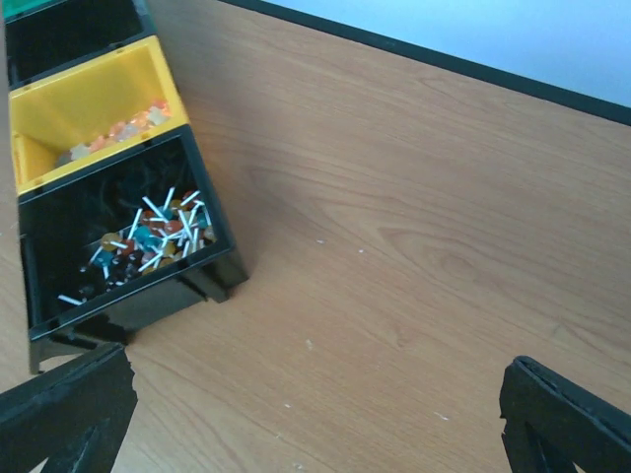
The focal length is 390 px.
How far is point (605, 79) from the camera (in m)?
0.35
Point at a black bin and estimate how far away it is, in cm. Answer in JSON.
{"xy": [66, 216], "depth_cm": 31.5}
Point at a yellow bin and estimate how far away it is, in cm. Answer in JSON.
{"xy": [60, 112], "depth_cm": 36.7}
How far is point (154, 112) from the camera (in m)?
0.40
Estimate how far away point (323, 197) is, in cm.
34.7
